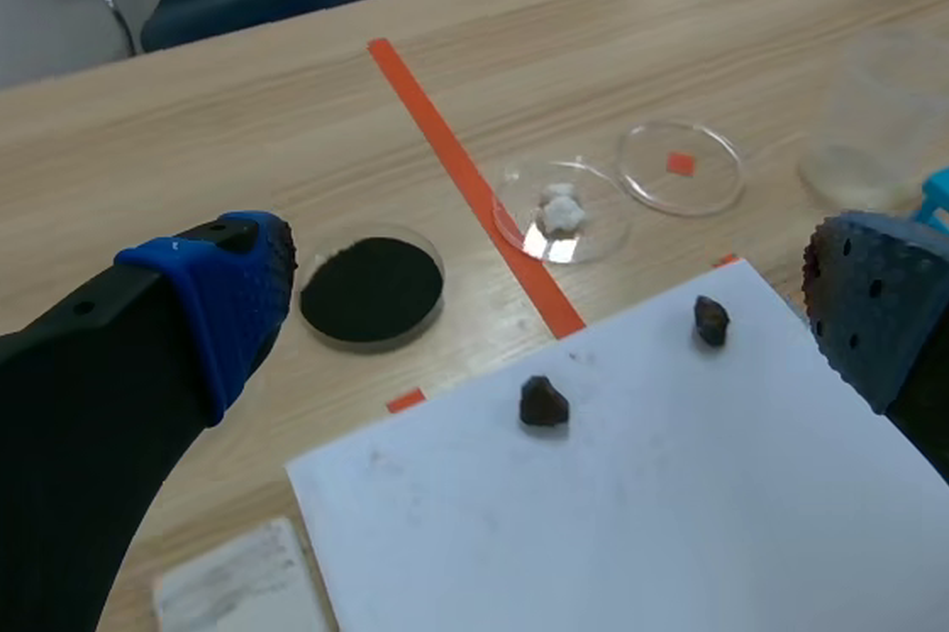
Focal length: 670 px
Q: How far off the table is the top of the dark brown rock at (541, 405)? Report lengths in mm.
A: 19 mm.
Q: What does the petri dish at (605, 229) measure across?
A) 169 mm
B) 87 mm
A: B
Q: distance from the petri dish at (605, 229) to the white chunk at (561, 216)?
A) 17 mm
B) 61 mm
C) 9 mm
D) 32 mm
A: D
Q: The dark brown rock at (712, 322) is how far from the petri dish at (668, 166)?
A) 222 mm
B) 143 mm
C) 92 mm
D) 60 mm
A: B
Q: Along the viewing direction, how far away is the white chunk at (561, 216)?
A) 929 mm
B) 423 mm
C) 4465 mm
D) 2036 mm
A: B
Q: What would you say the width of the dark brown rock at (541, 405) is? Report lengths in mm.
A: 24 mm.
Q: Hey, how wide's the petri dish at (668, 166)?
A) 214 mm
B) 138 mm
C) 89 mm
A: C
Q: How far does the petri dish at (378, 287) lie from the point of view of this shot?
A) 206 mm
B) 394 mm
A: B
